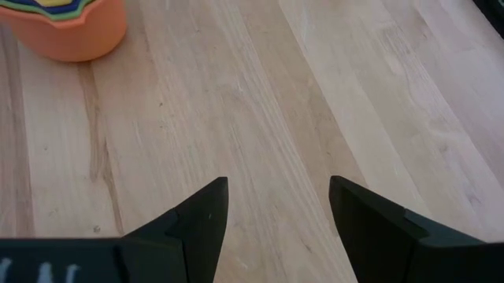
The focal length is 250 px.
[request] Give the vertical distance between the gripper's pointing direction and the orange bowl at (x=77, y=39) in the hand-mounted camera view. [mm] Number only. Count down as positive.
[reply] -61
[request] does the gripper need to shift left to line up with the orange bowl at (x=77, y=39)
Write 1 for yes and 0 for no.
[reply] 1
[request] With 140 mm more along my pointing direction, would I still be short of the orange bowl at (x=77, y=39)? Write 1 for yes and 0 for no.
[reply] 0
